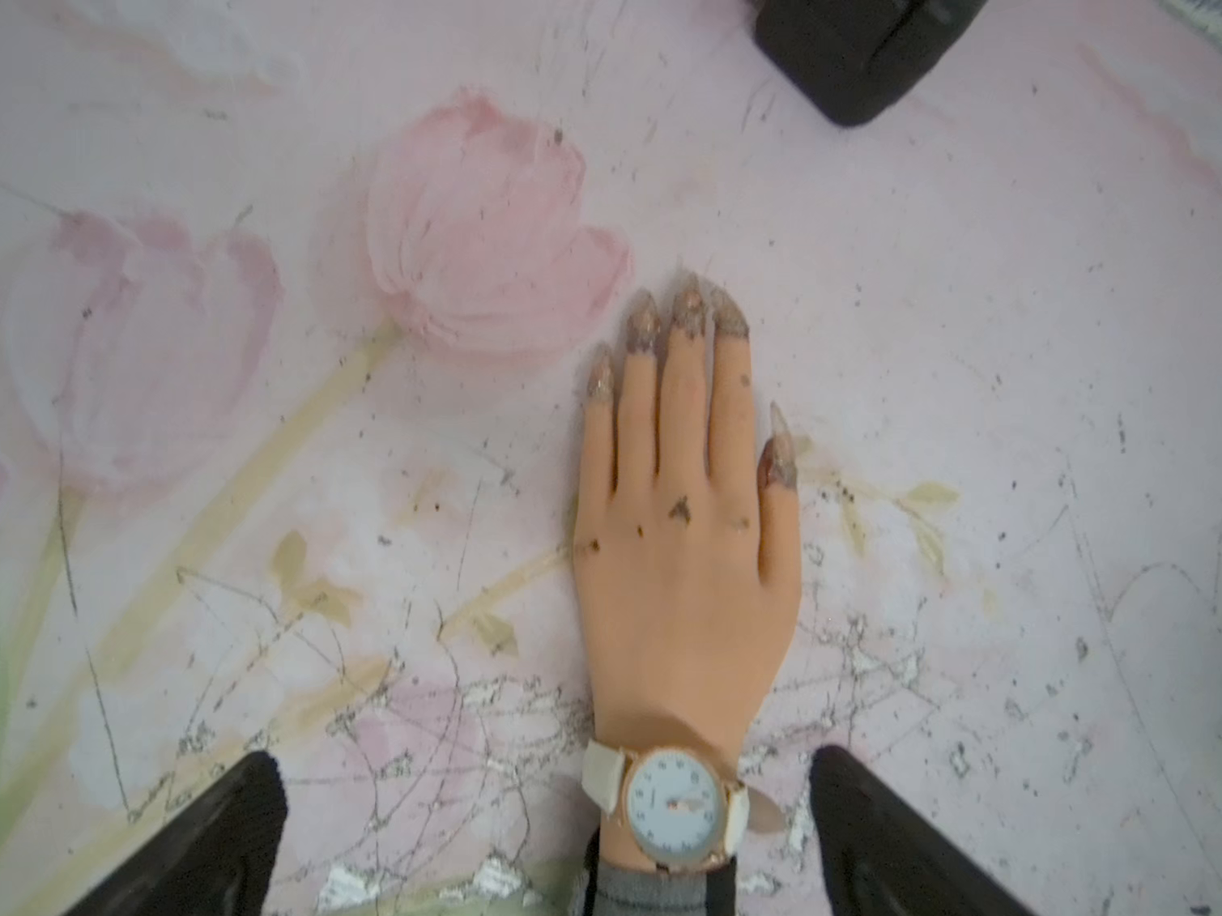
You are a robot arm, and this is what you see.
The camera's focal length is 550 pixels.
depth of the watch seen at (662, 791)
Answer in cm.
17.3 centimeters
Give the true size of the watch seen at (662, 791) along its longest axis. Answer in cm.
5.0 centimeters
